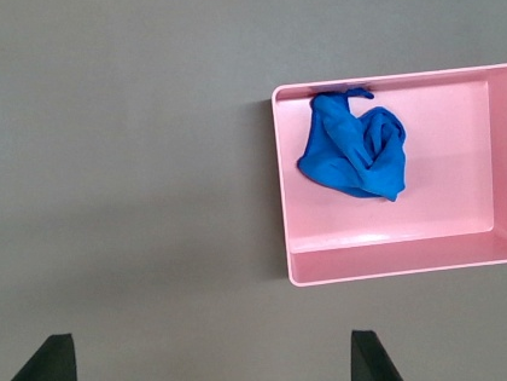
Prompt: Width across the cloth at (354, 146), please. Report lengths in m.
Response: The cloth at (354, 146): about 0.126 meters.

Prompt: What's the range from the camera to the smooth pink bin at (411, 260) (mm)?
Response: Around 605 millimeters.

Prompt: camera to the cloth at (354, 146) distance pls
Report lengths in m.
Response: The cloth at (354, 146) sits about 0.588 meters away.

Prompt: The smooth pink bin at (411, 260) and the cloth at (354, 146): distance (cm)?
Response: It comes to 16.7 centimeters.

